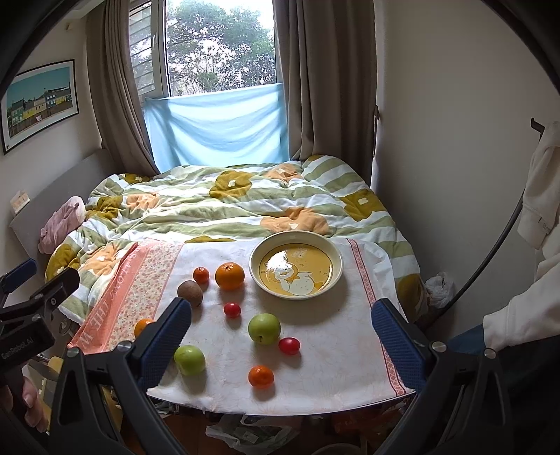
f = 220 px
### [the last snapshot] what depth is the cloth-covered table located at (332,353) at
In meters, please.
0.320 m

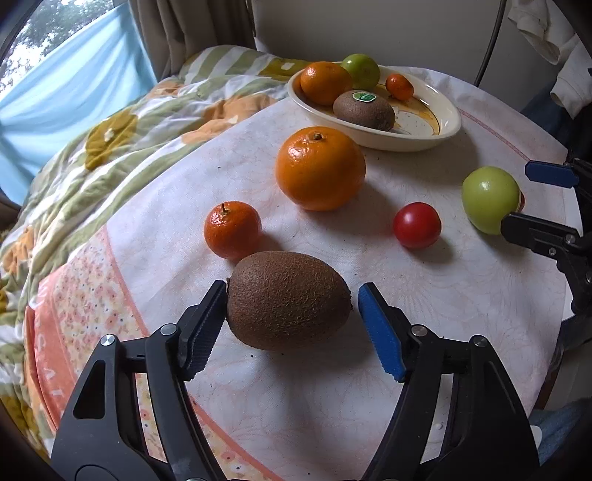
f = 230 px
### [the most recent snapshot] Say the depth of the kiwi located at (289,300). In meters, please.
0.090 m

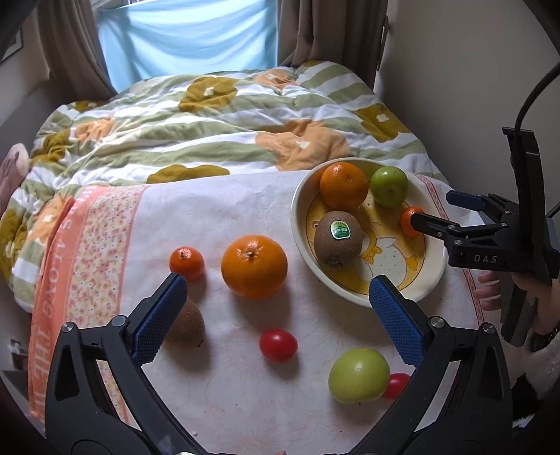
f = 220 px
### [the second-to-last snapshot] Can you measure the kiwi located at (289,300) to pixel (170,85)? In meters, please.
1.082 m

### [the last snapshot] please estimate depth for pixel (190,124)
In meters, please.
0.643 m

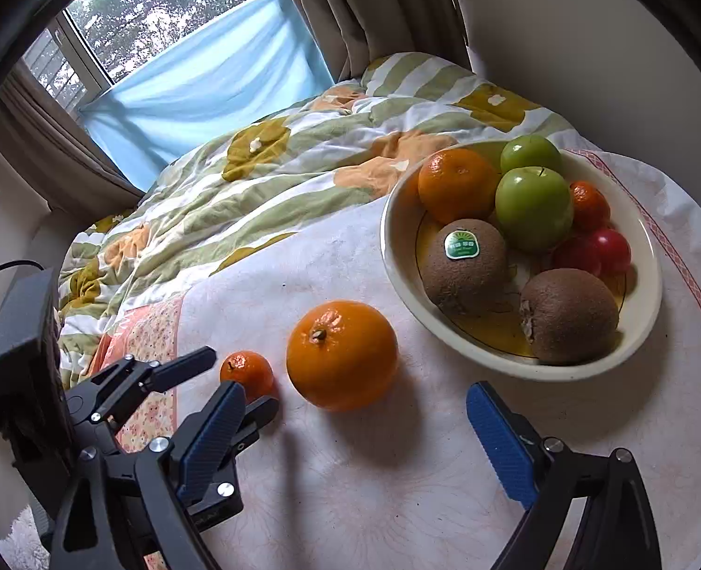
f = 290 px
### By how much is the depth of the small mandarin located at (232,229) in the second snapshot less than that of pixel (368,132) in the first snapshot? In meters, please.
1.126 m

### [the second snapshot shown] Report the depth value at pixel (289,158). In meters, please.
0.134 m

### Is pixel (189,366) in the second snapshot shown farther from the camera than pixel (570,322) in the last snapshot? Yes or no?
no

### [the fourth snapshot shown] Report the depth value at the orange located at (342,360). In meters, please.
0.128 m

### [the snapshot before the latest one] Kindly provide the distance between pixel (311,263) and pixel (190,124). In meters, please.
0.661 m

